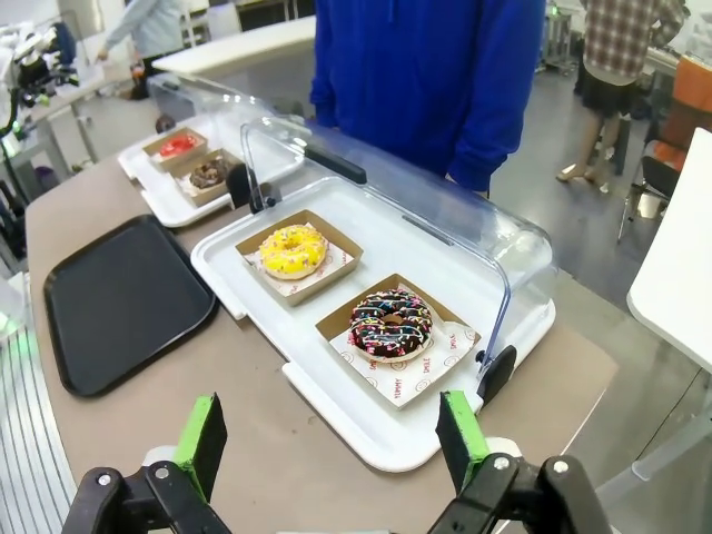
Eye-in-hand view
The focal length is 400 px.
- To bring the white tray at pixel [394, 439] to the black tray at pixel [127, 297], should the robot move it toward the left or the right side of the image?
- left
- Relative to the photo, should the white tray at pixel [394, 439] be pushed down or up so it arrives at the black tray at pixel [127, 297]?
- up
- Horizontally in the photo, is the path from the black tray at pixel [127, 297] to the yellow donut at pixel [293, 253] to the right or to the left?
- right
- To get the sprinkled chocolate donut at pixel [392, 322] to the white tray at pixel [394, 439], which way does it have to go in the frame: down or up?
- down
